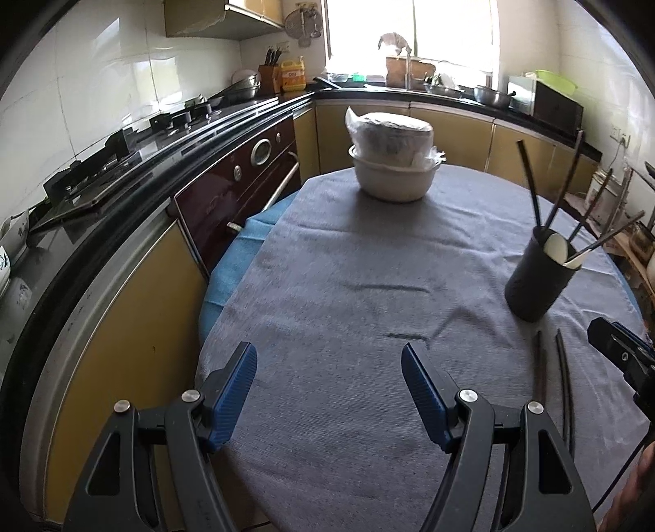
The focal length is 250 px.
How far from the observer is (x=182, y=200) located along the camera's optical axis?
0.284 metres

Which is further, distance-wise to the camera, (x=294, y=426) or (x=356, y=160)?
(x=356, y=160)

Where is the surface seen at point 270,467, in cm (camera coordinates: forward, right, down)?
(17.3, -5.0, 16.4)

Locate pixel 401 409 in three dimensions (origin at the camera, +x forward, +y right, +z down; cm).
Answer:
(20.5, 6.9, 12.0)

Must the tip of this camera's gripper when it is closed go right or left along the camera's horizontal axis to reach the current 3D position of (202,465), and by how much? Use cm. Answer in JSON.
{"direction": "left", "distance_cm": 3.3}

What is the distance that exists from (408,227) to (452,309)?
0.172 m

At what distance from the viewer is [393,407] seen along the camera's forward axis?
20.7 centimetres

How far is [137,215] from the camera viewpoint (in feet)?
0.682

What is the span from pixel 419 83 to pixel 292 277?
145.3cm

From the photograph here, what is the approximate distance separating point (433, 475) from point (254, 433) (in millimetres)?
168

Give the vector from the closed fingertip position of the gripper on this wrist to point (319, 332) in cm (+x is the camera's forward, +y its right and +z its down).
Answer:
(14.0, -0.8, 2.1)

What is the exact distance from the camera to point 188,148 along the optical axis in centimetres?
30.0

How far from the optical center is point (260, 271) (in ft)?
1.115

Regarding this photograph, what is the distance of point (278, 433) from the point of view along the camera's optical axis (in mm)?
196

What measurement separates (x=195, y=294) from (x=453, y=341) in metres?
0.348

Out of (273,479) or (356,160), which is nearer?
(273,479)

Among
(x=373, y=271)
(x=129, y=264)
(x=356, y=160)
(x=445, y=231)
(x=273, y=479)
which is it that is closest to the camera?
(x=273, y=479)

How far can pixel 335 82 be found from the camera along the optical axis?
123.8 cm

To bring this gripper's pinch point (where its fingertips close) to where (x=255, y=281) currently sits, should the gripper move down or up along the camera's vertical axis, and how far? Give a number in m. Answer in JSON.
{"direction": "up", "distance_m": 0.034}

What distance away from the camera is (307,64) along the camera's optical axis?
1154mm

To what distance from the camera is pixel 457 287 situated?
301 mm

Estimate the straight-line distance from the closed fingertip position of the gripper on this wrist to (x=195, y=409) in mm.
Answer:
77

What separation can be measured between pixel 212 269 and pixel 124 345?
7.78 inches

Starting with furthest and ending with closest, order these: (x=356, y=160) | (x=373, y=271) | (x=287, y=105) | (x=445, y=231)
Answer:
(x=287, y=105)
(x=356, y=160)
(x=445, y=231)
(x=373, y=271)

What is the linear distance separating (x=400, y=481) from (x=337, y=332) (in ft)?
0.557

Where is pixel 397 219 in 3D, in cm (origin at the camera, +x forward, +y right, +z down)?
(41.3, 12.2, -10.6)

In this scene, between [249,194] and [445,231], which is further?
[249,194]
